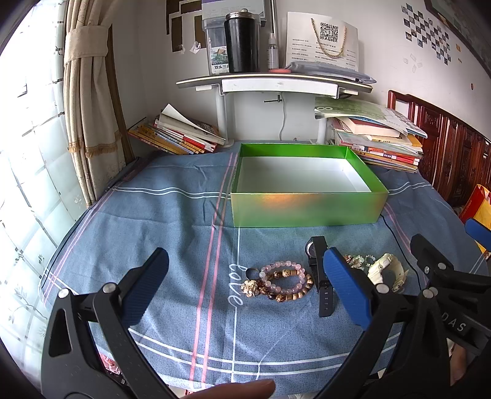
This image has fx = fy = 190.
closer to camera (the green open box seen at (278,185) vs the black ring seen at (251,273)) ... The black ring.
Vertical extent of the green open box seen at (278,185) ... 7.2 centimeters.
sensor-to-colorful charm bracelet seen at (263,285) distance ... 22.5 centimeters.
